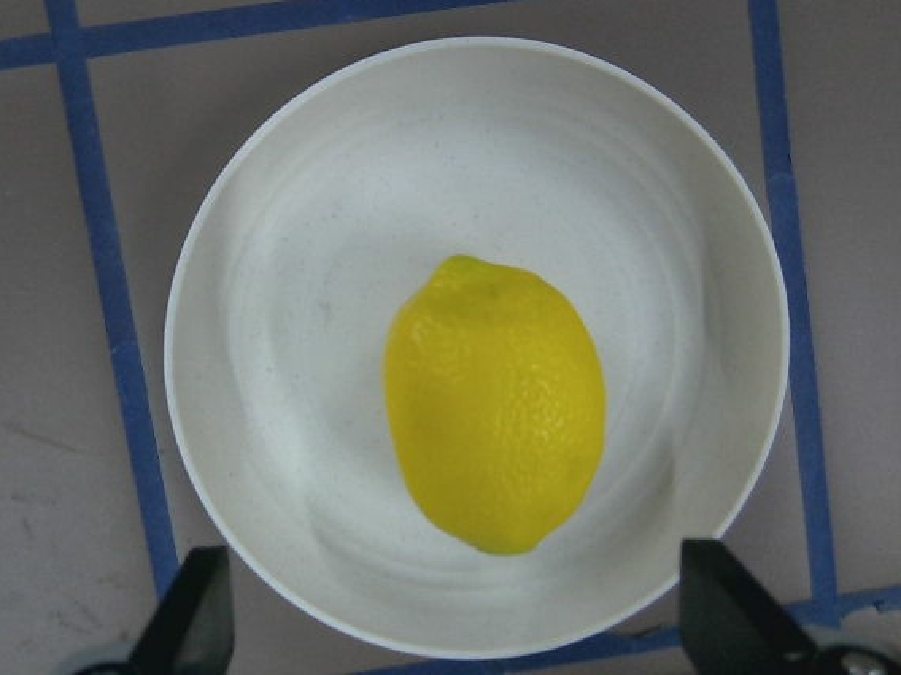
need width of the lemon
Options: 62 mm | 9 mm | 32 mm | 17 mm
62 mm
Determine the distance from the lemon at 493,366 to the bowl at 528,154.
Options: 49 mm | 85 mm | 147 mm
85 mm
